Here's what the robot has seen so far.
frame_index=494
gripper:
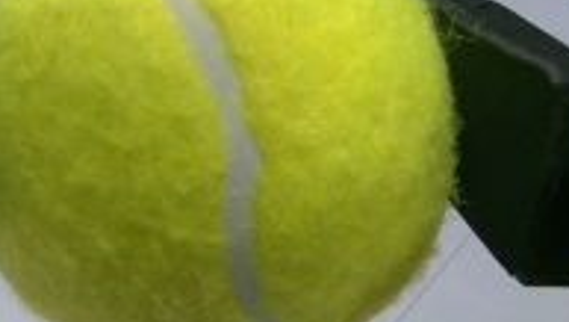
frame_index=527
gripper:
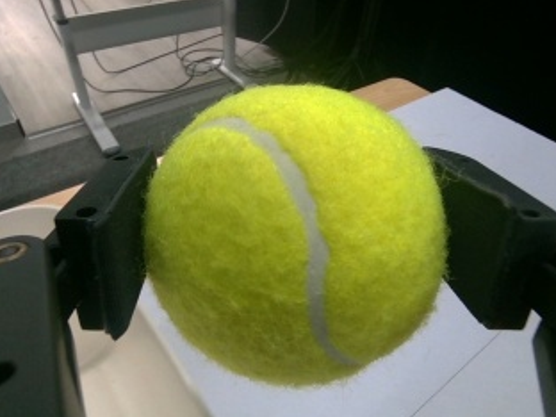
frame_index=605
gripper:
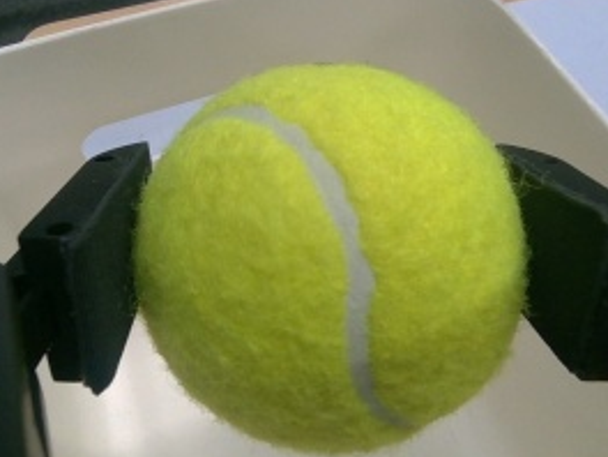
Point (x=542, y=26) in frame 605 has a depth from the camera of 35 cm.
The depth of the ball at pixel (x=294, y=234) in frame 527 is 7 cm.
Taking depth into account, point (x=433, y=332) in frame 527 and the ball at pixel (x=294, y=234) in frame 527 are 31 cm apart.
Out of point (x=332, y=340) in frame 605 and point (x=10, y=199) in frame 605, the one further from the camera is point (x=10, y=199) in frame 605.
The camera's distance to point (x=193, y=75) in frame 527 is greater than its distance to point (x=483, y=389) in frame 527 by 180 cm.
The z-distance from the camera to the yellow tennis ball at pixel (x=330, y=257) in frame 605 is 7 cm.
